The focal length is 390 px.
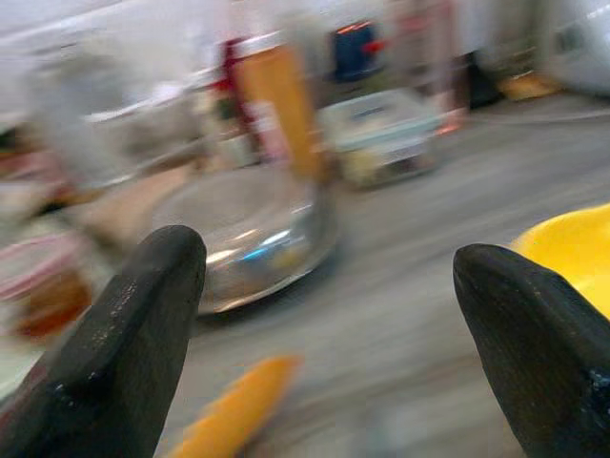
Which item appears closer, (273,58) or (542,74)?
(273,58)

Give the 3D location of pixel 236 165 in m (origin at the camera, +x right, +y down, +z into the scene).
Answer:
(-0.085, -0.075, 0.466)

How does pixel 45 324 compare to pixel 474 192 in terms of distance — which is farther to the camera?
pixel 474 192

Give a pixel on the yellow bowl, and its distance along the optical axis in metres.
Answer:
(573, 248), 0.199 metres

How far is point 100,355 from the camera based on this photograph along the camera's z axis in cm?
5.7

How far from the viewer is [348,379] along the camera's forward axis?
0.739 ft

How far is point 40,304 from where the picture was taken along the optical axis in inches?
10.60

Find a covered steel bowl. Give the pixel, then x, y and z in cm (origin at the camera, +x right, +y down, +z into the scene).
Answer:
(249, 239), at (-4.3, 0.8, 28.3)

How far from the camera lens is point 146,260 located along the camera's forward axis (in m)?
0.078

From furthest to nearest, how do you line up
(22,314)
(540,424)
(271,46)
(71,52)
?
(71,52), (271,46), (22,314), (540,424)

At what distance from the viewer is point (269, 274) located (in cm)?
28.1

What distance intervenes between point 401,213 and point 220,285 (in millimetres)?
174

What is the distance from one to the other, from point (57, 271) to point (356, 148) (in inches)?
10.39

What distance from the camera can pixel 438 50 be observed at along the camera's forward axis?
0.449m

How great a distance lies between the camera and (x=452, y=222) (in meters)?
0.324

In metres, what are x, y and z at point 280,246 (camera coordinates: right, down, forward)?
(-0.020, 0.013, 0.284)

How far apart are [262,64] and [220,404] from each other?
0.275 metres

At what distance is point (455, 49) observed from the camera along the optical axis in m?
0.456

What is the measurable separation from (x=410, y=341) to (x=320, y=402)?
2.57 inches
